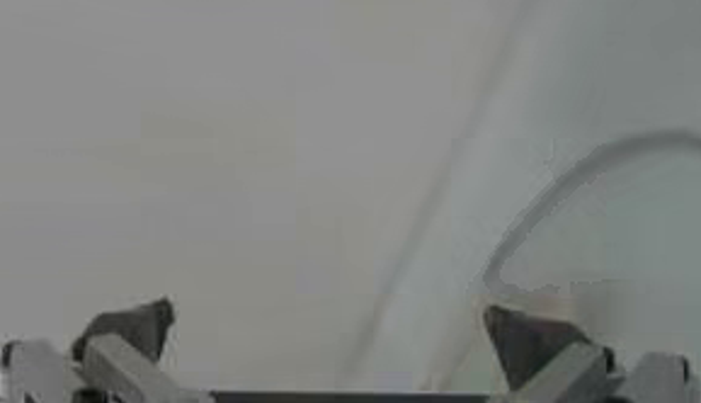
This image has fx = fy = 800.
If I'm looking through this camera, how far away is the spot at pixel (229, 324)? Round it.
70 centimeters

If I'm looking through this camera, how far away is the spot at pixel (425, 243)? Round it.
67 centimeters

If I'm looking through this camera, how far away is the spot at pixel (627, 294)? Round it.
41 centimeters

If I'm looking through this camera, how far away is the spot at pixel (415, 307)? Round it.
64 centimeters

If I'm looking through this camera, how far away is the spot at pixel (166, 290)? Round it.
69 centimeters

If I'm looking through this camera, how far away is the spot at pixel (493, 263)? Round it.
55 centimeters

